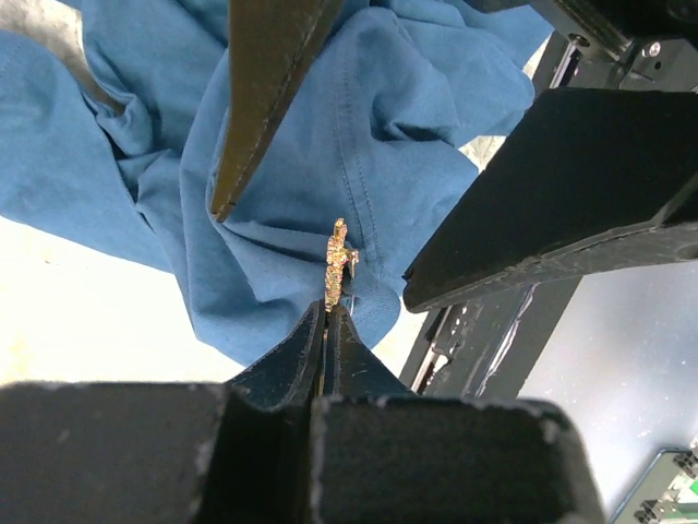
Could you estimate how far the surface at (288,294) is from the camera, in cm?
18.7 cm.
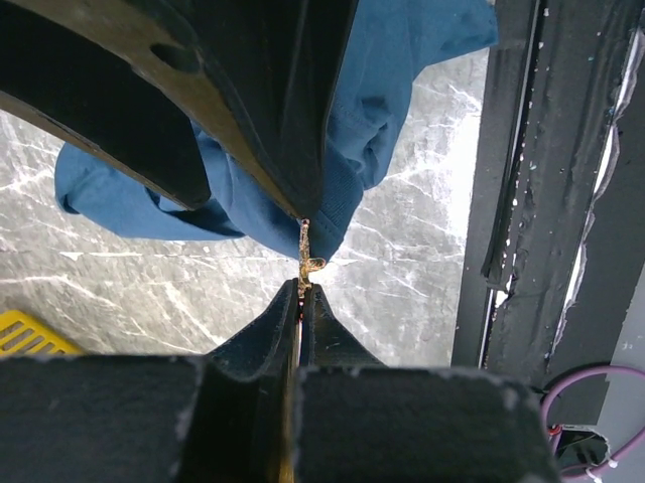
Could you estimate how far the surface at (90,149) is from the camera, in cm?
11.7 cm.
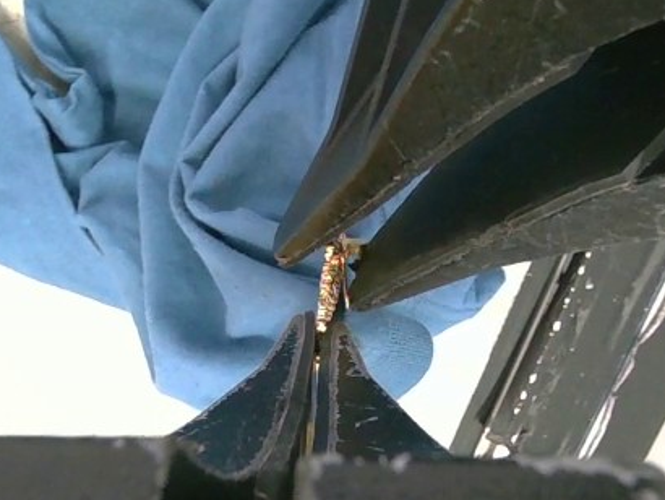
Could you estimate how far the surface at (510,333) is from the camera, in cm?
39.7 cm.
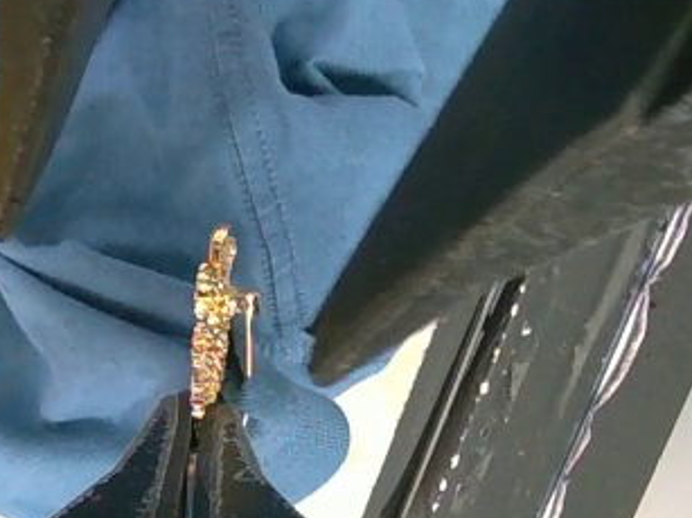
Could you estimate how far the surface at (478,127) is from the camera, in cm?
13.2 cm.
